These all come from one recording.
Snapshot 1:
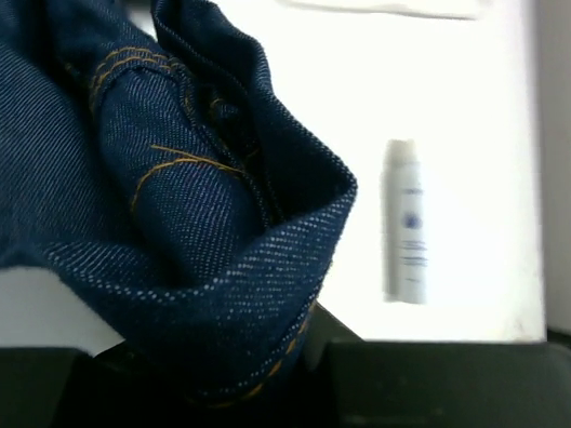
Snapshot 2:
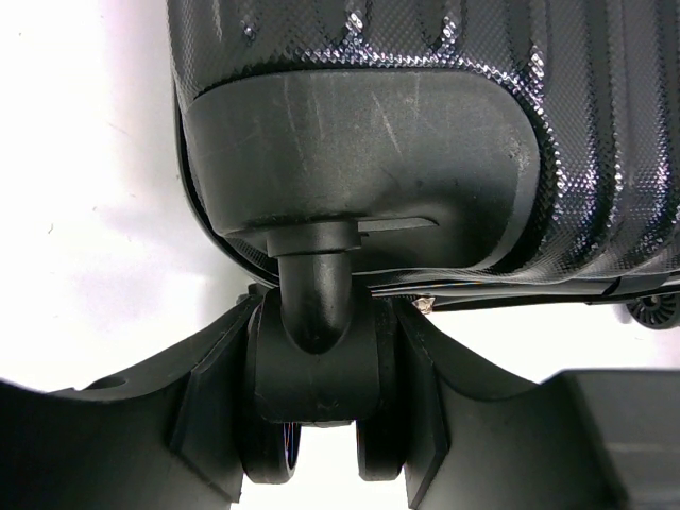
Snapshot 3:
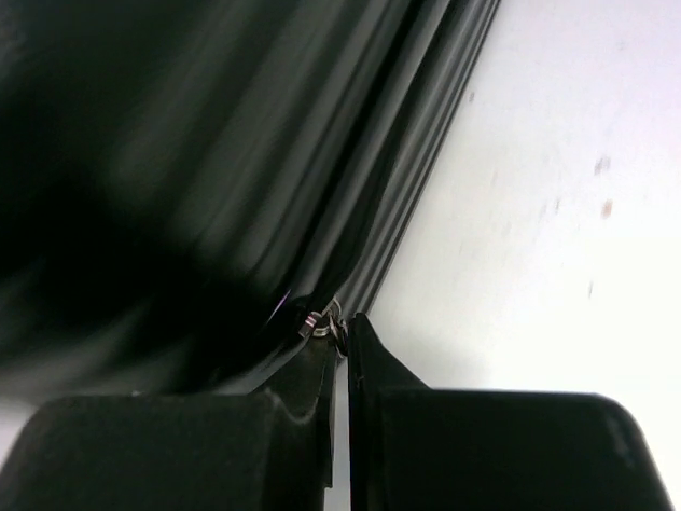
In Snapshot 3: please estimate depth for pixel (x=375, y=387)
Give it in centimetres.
8.3 centimeters.

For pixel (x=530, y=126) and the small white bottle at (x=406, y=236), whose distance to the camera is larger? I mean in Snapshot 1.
Pixel (x=530, y=126).

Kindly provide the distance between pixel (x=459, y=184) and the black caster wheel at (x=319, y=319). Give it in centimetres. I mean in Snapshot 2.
4.0 centimeters.

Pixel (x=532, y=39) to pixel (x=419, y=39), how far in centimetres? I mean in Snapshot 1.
20.0 centimeters.

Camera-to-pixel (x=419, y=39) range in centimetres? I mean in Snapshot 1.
42.9 centimeters.

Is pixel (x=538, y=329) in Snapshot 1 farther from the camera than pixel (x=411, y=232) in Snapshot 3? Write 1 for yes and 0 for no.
1

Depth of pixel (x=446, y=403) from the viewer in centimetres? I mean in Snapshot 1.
3.1 centimeters.

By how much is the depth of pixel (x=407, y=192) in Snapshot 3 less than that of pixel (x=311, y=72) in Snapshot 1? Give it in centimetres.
12.8 centimeters.

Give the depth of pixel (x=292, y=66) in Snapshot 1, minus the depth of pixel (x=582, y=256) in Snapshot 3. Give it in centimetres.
13.8 centimeters.

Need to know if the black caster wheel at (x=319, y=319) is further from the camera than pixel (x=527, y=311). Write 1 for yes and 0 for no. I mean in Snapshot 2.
0

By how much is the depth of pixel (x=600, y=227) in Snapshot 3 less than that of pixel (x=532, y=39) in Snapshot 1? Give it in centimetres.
30.6 centimeters.

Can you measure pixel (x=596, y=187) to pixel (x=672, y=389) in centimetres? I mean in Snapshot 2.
6.4 centimeters.

